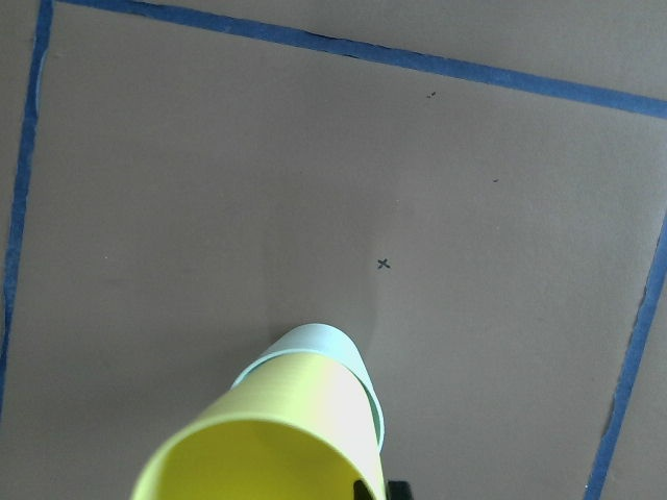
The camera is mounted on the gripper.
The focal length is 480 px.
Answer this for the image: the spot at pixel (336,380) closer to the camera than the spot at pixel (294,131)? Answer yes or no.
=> yes
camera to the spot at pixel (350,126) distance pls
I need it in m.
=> Around 0.294 m.
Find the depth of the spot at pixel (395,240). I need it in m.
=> It's 0.300 m away.
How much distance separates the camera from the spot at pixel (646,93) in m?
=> About 0.283 m.
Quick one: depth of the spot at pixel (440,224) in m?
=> Approximately 0.298 m.
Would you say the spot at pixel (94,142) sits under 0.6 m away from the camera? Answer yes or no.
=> yes
